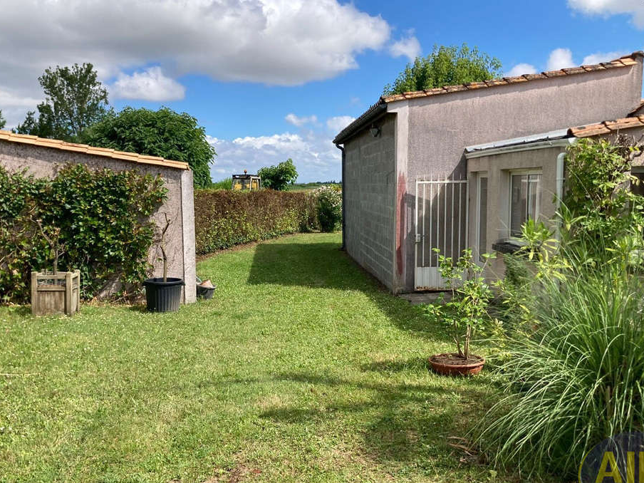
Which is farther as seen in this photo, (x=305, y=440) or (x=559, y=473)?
(x=305, y=440)

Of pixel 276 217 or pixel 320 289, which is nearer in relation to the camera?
pixel 320 289

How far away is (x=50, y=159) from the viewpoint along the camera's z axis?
9.21 metres

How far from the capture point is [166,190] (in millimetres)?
9512

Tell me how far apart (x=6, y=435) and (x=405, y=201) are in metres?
7.59

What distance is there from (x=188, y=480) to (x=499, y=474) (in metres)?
2.06

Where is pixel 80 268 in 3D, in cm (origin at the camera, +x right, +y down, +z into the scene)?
(-415, 46, 931)

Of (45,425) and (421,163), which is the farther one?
(421,163)

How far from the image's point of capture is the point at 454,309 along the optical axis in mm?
8338

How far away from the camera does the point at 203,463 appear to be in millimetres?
3822

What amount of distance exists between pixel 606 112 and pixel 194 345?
8894mm

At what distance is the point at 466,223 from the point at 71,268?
715cm

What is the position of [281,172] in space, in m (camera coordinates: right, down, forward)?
(-2.40, -4.05, 31.90)

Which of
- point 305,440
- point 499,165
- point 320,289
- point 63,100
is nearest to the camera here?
point 305,440

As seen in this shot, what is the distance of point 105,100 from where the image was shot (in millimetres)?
42672

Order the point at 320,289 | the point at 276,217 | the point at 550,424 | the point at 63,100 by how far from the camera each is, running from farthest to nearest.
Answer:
the point at 63,100 → the point at 276,217 → the point at 320,289 → the point at 550,424

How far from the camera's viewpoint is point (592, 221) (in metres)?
5.45

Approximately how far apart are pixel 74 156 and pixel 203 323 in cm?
383

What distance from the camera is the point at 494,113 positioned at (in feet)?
33.9

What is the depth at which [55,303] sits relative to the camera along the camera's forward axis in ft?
27.7

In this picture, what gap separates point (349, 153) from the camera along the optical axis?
17.1 metres

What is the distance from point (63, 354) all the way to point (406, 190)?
644cm

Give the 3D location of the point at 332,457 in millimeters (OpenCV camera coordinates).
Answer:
(74, 1557, 3905)
